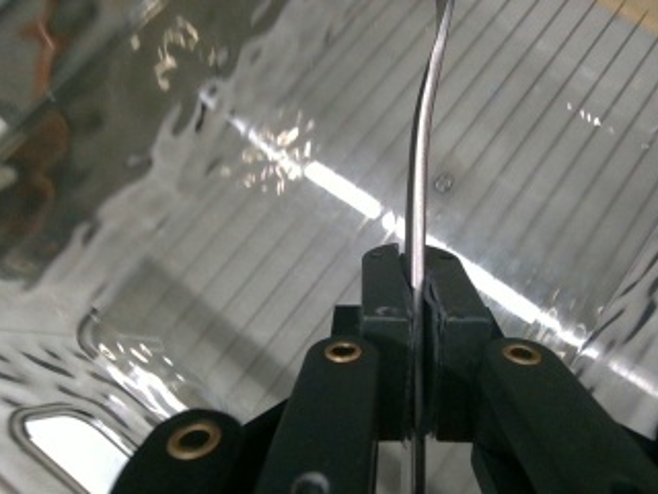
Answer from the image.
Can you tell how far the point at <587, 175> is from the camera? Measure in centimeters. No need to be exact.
17

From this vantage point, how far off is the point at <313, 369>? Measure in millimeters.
66

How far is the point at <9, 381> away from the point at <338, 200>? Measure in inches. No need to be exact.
5

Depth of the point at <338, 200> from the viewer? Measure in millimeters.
171

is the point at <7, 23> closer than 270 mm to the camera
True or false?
true

